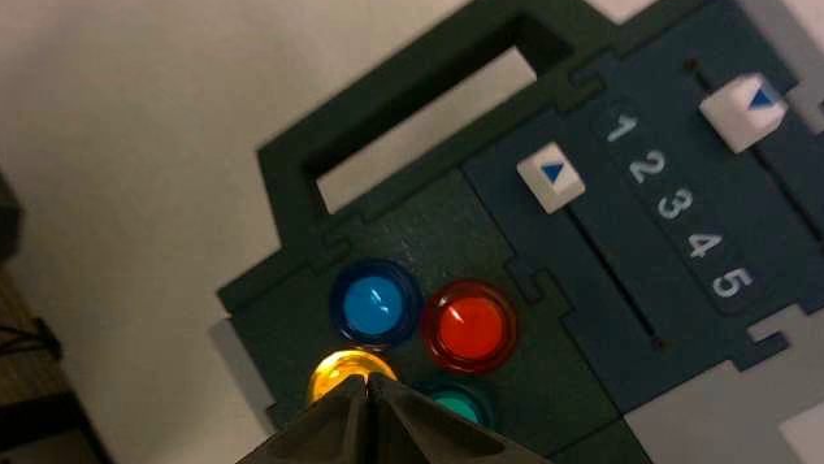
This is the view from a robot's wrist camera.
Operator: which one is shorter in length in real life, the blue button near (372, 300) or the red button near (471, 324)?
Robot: The blue button
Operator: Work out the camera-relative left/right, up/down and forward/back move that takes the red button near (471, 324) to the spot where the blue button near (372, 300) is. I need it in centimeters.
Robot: Left 3.2 cm; up 0.8 cm; forward 0.7 cm
